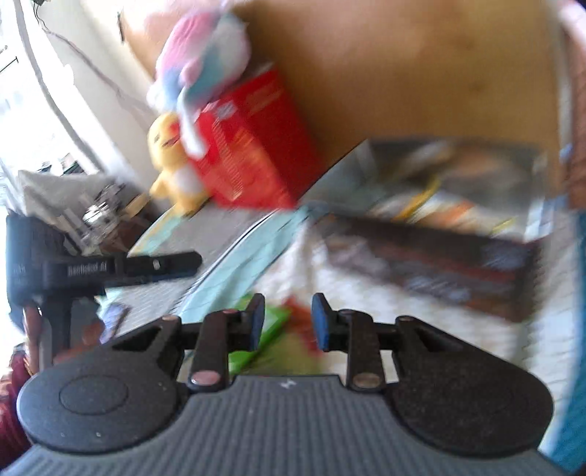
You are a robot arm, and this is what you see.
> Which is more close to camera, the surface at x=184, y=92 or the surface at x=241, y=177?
Pretty sure it's the surface at x=184, y=92.
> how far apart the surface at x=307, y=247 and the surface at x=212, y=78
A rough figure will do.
I'd say 243 millimeters.
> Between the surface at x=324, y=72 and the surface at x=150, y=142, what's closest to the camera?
The surface at x=324, y=72 is nearer the lens.
